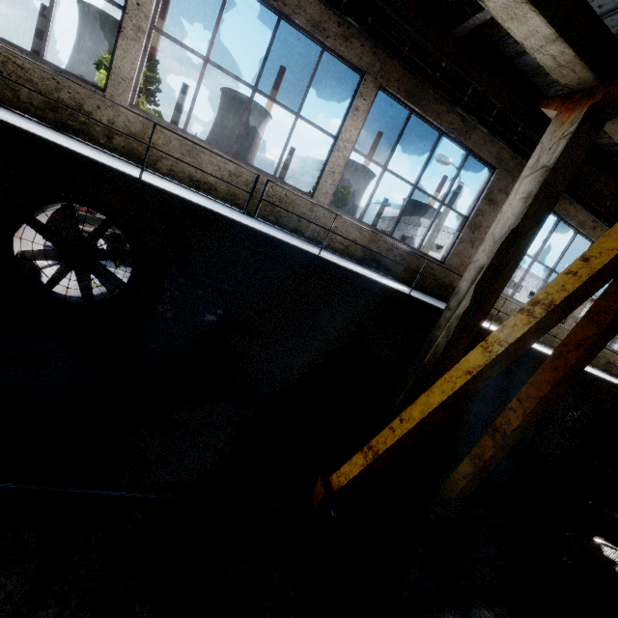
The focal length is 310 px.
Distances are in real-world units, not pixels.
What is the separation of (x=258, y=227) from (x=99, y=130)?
3.56 meters

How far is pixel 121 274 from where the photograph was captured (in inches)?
494

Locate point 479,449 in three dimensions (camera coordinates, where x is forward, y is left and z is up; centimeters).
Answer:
(559, -308, -254)

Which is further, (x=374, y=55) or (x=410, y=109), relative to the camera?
(x=410, y=109)

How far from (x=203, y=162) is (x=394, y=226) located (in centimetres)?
455

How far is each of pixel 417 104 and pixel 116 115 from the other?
5.97 m

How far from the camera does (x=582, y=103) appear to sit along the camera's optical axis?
14.6ft

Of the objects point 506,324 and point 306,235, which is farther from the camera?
point 306,235

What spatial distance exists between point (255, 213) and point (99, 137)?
12.0 ft

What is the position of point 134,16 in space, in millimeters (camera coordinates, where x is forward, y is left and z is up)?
(5051, 2849, 4775)

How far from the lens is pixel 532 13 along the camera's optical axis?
3.78m

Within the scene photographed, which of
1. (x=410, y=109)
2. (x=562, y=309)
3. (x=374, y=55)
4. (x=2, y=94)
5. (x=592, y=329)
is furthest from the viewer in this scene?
(x=410, y=109)

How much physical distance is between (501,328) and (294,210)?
464cm

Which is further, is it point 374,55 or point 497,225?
point 374,55

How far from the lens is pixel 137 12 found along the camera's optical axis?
5.04 meters

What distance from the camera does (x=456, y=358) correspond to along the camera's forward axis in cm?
544

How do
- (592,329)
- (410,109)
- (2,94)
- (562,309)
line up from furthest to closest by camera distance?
1. (410,109)
2. (2,94)
3. (592,329)
4. (562,309)

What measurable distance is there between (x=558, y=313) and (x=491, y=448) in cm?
285

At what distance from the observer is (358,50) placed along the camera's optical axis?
238 inches

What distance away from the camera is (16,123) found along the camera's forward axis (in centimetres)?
358

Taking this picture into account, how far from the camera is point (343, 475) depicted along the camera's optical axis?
16.8ft

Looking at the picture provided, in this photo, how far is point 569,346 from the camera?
446 cm

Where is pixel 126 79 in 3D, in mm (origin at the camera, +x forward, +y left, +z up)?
(5305, 3125, 3937)
